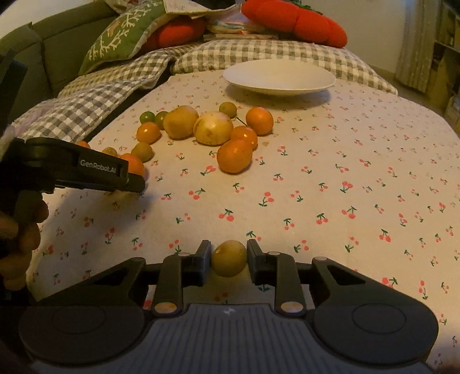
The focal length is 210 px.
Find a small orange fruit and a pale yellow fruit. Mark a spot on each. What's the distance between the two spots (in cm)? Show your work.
Small orange fruit: at (259, 118), depth ≈ 25.7 cm
Pale yellow fruit: at (179, 121), depth ≈ 26.6 cm
Difference across the image ≈ 10.3 cm
Depth difference = 26.6 - 25.7 = 0.9 cm
Straight-line distance = √(difference across the image² + depth difference²) = √(10.3² + 0.9²) = 10.3 cm
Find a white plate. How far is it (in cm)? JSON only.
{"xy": [278, 77], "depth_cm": 39.7}
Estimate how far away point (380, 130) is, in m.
0.279
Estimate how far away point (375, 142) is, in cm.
25.7
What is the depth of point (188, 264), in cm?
9.6
